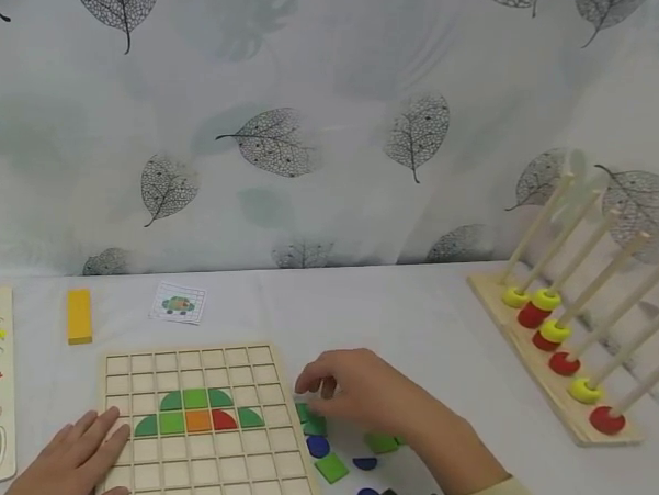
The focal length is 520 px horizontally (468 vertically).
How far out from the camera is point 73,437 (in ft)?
1.650

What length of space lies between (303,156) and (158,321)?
1.002 ft

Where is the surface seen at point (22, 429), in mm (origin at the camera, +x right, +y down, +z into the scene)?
(-326, 222, 504)

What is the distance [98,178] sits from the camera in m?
0.612

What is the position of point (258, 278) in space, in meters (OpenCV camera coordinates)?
(-0.104, 0.051, 0.777)

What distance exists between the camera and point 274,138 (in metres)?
0.656

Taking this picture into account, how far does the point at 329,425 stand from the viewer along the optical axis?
59.8 centimetres

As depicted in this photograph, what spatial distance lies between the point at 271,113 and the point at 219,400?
38.4 cm

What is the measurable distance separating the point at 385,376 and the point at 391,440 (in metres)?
0.115

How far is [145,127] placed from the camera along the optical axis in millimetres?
587

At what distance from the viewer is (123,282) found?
0.705 m

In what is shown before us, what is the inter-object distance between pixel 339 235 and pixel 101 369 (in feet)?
1.304

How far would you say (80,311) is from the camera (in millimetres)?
637

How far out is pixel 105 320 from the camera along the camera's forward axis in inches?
25.20

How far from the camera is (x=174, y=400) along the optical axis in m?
0.575

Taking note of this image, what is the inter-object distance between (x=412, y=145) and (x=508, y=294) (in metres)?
0.267

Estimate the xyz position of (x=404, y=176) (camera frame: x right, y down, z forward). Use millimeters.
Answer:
(96, -107, 755)

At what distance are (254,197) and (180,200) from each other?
0.102 meters
